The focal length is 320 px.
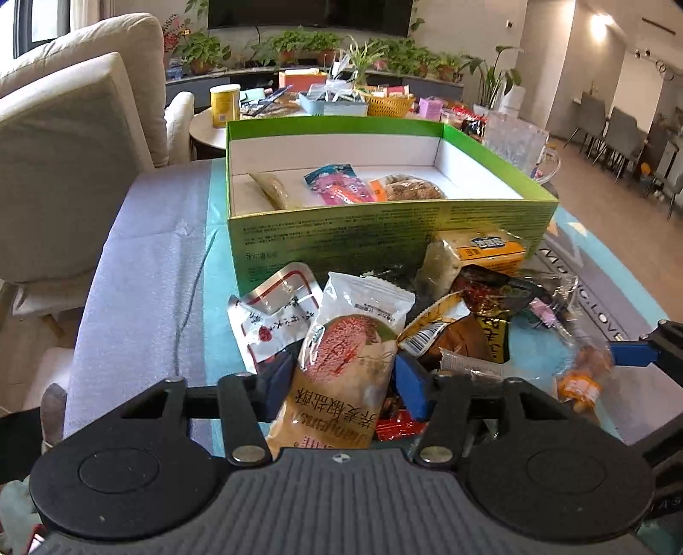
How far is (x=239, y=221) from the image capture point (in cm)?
16.3

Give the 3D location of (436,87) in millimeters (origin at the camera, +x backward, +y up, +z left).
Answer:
(-2284, 1707, -816)

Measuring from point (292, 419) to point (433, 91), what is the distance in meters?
2.895

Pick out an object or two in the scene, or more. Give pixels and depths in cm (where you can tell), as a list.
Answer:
- green box (384, 239): 20.5 cm
- cream sofa (64, 150)
- pink disc (342, 367): 13.9 cm
- round table (204, 129): 76.2 cm

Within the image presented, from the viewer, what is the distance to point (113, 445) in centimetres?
5.2

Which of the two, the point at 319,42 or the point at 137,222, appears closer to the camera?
the point at 137,222

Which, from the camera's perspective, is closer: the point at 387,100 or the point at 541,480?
the point at 541,480

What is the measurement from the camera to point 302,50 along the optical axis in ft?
6.125

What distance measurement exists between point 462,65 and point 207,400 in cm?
324.5

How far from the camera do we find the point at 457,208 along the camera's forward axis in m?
0.204

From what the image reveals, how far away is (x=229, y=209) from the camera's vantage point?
0.169 meters

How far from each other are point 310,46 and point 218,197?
2290mm

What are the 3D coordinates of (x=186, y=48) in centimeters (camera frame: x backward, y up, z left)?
(-154.1, 162.1, 105.6)

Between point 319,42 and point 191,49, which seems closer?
point 191,49

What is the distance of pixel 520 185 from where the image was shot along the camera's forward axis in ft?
0.910

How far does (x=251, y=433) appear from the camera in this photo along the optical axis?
0.067 meters

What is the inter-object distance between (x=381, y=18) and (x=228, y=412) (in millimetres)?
2849

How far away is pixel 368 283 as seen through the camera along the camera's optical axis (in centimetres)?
16.5
